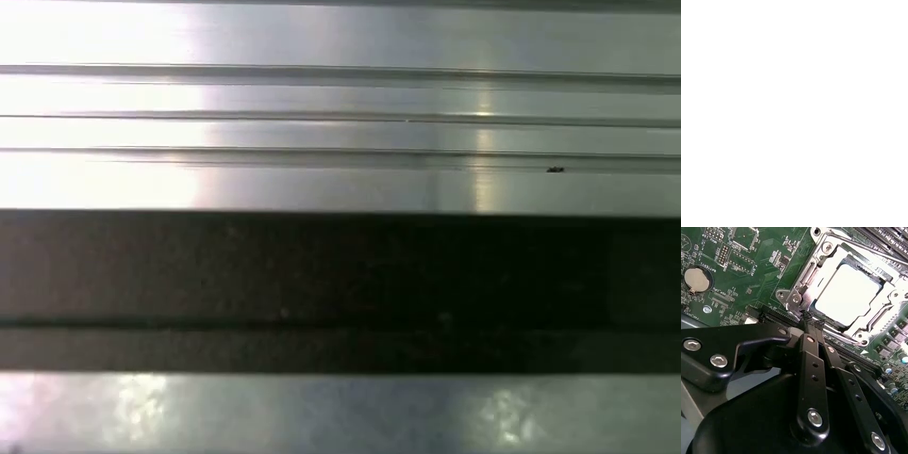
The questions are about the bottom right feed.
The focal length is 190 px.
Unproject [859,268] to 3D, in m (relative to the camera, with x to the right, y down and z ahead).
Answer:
(0.051, -0.056, 0.145)

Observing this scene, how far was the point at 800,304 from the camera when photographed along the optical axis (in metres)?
0.161

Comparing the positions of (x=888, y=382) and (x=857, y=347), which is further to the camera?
(x=888, y=382)

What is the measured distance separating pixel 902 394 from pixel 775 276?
20.1cm

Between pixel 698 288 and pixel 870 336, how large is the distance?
6.37 inches

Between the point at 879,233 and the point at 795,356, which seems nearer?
the point at 795,356

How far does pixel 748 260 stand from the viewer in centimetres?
14.9

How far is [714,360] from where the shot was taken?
7.1 centimetres

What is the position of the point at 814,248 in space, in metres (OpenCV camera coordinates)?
(0.015, -0.069, 0.140)

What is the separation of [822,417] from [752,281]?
5.06 inches

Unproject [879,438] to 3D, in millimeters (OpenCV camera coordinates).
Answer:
(30, 35, 66)

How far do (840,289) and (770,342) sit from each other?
0.082 m

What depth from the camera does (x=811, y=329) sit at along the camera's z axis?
0.140m

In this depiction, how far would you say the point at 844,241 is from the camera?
0.451 ft

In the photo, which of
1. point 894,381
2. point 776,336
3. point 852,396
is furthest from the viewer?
point 894,381

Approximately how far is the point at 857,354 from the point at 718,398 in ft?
0.510

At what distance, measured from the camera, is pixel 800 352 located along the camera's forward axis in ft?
0.335

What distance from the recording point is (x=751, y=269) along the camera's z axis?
0.153 meters

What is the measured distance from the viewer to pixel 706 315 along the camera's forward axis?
17.5 cm

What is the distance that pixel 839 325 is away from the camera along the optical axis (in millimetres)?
174

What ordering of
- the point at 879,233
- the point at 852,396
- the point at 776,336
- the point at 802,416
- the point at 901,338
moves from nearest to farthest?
the point at 802,416 → the point at 852,396 → the point at 776,336 → the point at 879,233 → the point at 901,338

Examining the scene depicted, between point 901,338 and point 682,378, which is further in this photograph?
point 901,338

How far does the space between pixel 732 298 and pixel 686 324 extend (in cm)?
4.9
